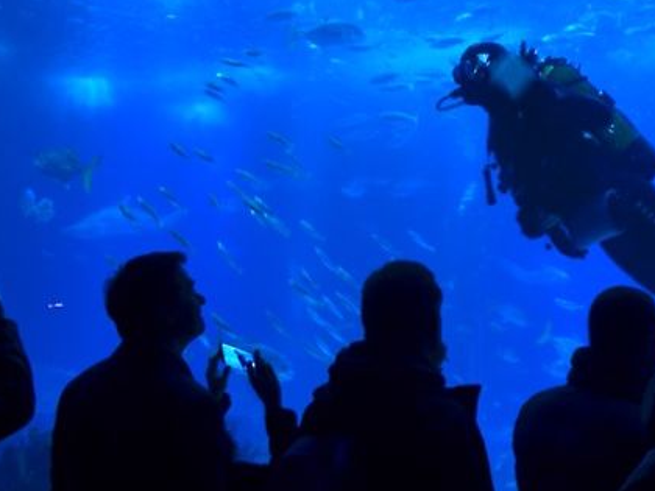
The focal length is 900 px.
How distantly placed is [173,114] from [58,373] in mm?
12527

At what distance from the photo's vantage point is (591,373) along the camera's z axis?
305 centimetres

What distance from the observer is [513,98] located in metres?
5.45

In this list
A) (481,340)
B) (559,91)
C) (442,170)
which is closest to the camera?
(559,91)

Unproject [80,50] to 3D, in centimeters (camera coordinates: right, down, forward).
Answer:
(-807, -654, 3109)

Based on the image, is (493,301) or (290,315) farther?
(290,315)

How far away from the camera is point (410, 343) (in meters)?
2.85

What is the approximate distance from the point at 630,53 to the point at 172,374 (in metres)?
30.3

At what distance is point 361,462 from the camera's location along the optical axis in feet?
8.99

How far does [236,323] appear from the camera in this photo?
164ft

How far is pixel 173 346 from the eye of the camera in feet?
10.9

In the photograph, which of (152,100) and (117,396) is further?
(152,100)

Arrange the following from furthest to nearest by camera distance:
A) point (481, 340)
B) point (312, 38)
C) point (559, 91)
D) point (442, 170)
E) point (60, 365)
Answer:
1. point (442, 170)
2. point (60, 365)
3. point (481, 340)
4. point (312, 38)
5. point (559, 91)

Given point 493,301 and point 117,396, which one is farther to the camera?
point 493,301

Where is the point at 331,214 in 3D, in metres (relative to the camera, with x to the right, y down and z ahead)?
(0.29, -1.54, 44.05)

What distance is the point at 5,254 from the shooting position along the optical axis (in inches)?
2050

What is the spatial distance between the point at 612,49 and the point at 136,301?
29.4m

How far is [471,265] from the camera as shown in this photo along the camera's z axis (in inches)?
1551

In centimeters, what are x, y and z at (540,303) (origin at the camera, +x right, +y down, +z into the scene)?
(1324, 362, 5486)

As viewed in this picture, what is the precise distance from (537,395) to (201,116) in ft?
131

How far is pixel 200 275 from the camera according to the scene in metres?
71.7

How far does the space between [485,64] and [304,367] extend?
35.6 metres

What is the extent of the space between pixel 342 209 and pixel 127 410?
4072cm
